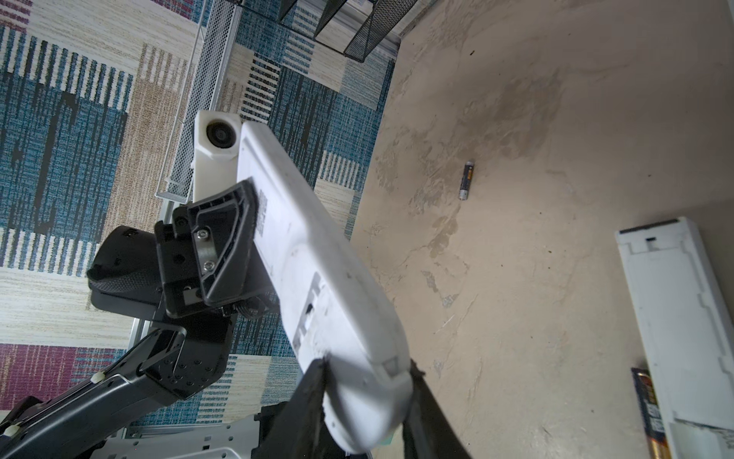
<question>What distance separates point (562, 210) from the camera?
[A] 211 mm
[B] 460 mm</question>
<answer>A</answer>
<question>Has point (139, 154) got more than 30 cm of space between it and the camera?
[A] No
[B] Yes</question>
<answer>B</answer>
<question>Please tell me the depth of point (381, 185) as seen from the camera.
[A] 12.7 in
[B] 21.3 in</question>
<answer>B</answer>
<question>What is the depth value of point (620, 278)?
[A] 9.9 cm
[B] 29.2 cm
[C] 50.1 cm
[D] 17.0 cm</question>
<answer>D</answer>
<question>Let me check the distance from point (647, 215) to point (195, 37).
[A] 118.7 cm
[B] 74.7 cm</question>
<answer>B</answer>
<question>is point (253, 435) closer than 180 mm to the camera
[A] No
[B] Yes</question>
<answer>A</answer>
